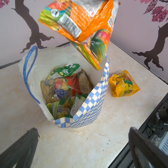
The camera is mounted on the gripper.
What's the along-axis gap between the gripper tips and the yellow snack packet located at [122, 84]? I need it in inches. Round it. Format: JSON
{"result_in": 14}

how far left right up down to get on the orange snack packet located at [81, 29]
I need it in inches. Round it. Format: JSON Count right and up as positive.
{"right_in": 0, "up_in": 3}

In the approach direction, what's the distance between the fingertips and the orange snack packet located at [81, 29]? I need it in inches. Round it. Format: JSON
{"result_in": 4}

